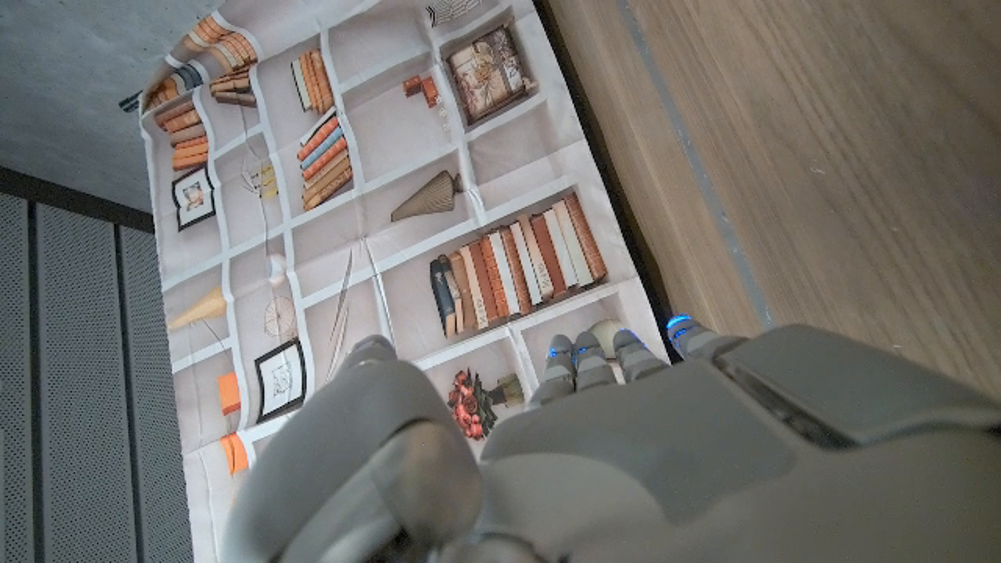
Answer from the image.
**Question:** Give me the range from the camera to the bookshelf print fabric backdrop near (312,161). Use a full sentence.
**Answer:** The photo places the bookshelf print fabric backdrop near (312,161) at a depth of 649 millimetres.

